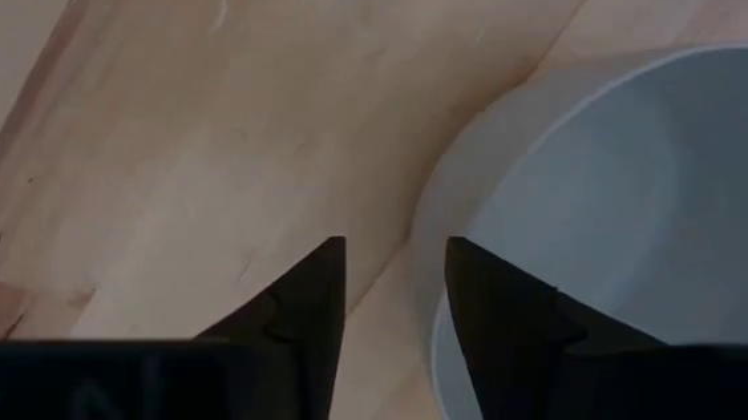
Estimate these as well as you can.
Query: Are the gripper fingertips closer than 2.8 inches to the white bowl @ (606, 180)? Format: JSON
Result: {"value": false}
